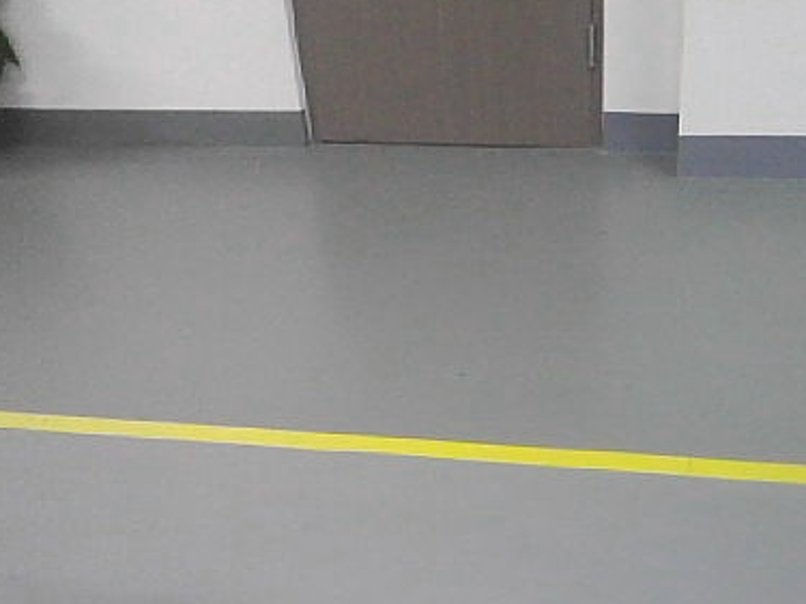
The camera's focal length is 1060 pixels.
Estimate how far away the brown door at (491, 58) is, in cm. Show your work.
Real size ≈ 91.5 cm
Edges: (299, 58), (600, 58)
Size in the image = 600 - 299 = 301 px
Distance = focal length · real size / size in the image = 1060 · 91.5 / 301 = 322.2 cm
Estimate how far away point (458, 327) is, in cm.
221.1
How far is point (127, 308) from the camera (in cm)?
238.2
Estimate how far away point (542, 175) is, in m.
3.007
